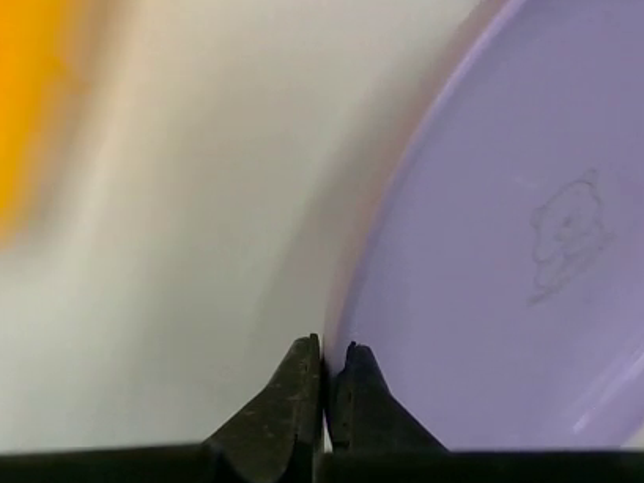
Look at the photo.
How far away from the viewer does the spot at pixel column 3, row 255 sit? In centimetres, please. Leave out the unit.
24.3
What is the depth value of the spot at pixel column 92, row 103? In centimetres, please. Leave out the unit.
22.6
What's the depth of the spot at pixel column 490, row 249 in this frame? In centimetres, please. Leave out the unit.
16.0
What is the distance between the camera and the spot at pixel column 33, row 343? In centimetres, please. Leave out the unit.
25.6
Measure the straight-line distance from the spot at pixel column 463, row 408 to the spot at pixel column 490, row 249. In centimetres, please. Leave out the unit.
5.2
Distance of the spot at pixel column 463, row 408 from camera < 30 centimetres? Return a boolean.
True
